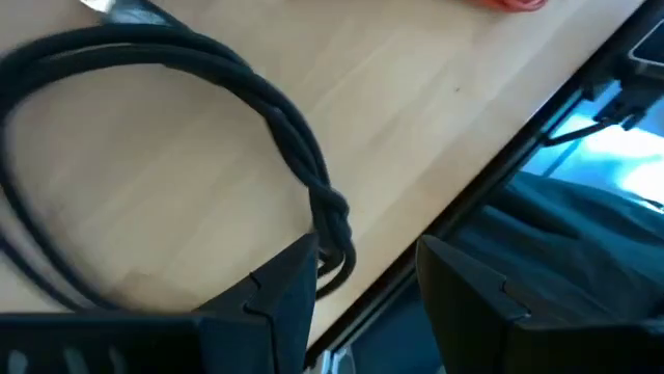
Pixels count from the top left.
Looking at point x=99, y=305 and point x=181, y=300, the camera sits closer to point x=99, y=305.
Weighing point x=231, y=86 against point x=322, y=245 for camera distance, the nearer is point x=231, y=86.
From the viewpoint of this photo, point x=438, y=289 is 8.7 cm away.
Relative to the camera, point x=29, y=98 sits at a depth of 10.4 cm.
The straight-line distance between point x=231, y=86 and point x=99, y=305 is 11.3 cm.
